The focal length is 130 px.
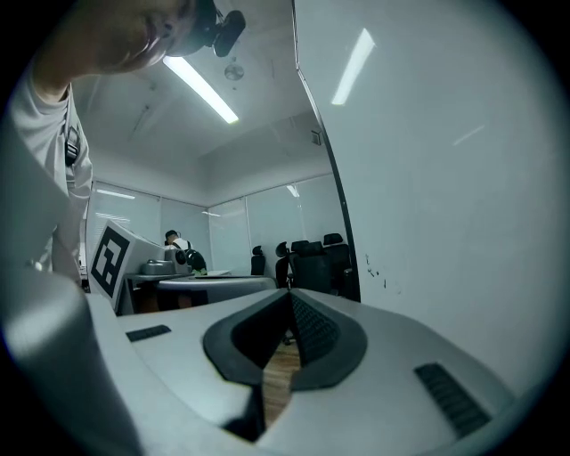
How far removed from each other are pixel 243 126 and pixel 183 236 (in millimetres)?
2563

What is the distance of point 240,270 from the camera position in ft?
8.962

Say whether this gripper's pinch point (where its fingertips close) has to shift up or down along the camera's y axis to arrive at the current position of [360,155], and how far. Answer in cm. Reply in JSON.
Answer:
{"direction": "up", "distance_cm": 13.2}

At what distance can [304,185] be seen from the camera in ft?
8.175

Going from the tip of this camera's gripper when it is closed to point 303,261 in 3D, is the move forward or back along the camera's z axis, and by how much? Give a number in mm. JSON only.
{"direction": "forward", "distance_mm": 1593}

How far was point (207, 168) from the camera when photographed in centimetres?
312.0

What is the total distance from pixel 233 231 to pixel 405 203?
3.057m

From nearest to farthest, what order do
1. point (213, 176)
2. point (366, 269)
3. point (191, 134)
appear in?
point (366, 269) → point (191, 134) → point (213, 176)

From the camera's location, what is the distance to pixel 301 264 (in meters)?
1.704

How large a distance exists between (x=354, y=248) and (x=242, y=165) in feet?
10.464

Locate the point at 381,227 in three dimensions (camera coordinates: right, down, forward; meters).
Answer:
(0.094, 0.003, 0.119)

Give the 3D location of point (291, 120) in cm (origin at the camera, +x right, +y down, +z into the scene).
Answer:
(7.6, -212.8, 234.1)

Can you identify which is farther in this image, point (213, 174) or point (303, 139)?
point (213, 174)

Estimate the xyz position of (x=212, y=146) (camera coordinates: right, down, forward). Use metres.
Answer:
(-1.759, -1.828, 2.633)

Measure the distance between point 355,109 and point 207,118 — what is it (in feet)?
9.843

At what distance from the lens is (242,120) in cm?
215.5

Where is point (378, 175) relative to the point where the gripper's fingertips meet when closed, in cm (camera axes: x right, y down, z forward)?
(9.2, -9.9, 0.2)

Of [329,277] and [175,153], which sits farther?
[175,153]

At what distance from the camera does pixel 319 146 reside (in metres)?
2.431

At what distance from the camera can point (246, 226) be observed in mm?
2776

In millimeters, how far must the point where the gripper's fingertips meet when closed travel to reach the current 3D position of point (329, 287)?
1609

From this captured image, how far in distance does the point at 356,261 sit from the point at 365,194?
109 mm

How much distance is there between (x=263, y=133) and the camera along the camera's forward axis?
101.49 inches

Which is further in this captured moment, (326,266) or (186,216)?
(186,216)

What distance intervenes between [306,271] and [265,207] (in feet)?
5.084

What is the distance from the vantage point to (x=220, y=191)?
2.989 m

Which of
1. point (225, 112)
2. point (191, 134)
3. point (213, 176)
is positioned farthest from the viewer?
point (213, 176)
